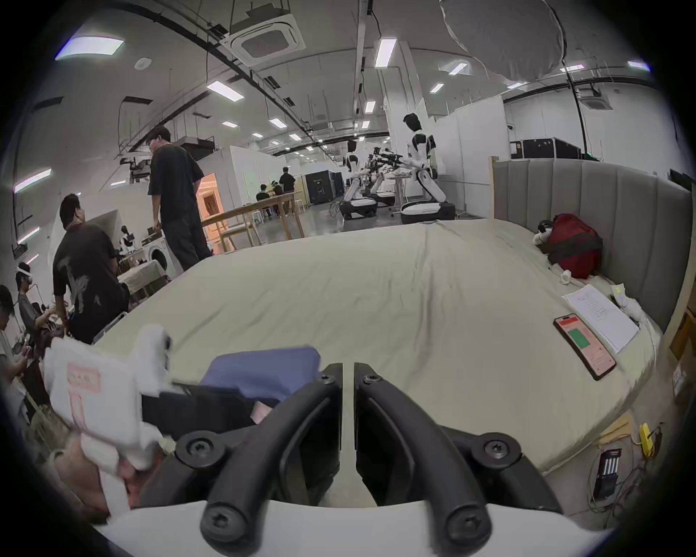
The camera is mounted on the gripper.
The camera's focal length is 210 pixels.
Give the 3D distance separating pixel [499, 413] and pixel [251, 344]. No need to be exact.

The distance is about 17 in.

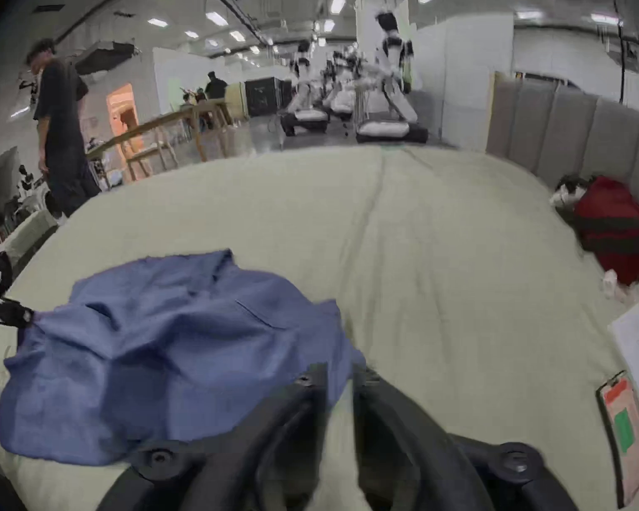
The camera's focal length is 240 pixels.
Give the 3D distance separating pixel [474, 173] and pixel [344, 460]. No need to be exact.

The distance is about 27 in.

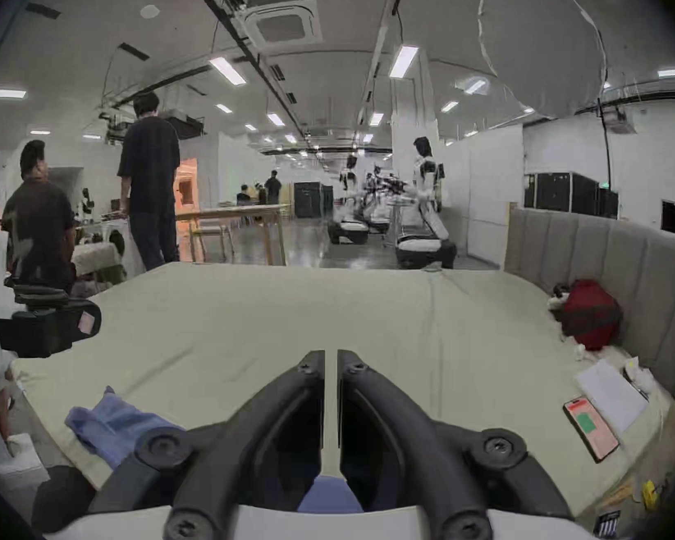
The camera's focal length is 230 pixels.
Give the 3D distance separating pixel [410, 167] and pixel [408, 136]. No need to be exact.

The distance is about 33 in.

